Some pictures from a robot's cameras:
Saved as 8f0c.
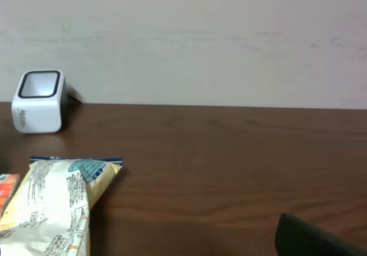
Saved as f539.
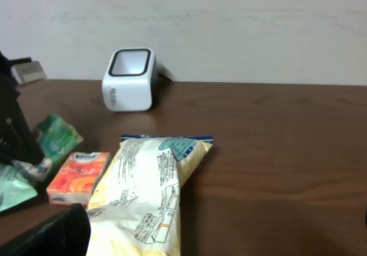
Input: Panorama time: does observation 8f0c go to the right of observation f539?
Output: yes
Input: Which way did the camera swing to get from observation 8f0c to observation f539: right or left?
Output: left
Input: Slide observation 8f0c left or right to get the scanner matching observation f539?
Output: right
